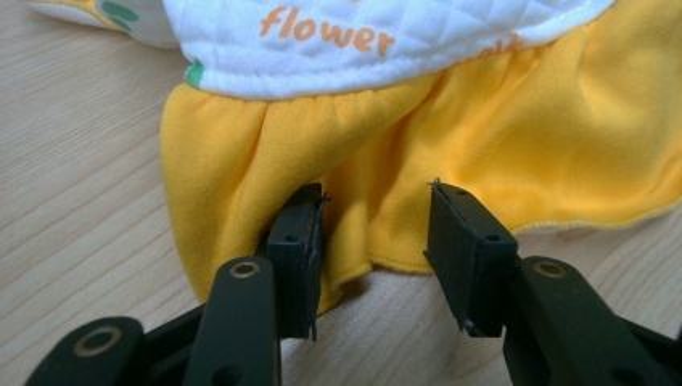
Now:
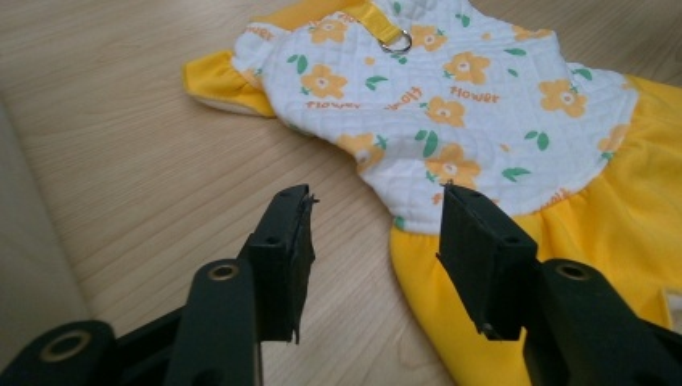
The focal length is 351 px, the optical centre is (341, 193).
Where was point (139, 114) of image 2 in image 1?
out of view
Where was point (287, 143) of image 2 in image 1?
hidden
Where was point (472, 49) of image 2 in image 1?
out of view
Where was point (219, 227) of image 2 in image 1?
[77, 258]
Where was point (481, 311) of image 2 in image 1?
on the gripper
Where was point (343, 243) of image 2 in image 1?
hidden
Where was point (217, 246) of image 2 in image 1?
[70, 291]
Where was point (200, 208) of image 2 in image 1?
[53, 226]
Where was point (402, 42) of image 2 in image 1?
out of view
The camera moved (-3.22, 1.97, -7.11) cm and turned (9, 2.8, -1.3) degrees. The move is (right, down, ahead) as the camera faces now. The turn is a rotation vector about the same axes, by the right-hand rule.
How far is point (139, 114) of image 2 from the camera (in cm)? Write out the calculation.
In image 1: out of view, so can't triangulate
Depth by eye ≈ 22.4 cm
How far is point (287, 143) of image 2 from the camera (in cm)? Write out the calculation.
In image 1: hidden, so can't triangulate
Depth by eye ≈ 21.1 cm
